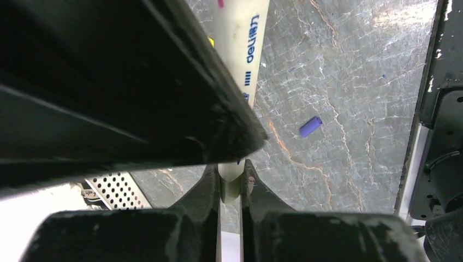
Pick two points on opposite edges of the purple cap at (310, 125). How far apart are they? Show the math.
True size: about 3.3 cm
Edge pixels: (300, 134), (320, 118)
Apparent size = sqrt((320 - 300)^2 + (134 - 118)^2) = 26 px
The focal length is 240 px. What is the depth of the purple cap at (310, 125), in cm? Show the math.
Distance from the camera = focal length * true size / apparent size = 240 * 3.3 / 26 = 30.5 cm
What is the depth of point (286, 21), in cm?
24.7
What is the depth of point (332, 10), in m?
0.228
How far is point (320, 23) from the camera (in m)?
0.237
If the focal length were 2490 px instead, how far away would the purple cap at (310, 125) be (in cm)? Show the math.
Distance from the camera = focal length * true size / apparent size = 2490 * 3.3 / 26 = 316.0 cm
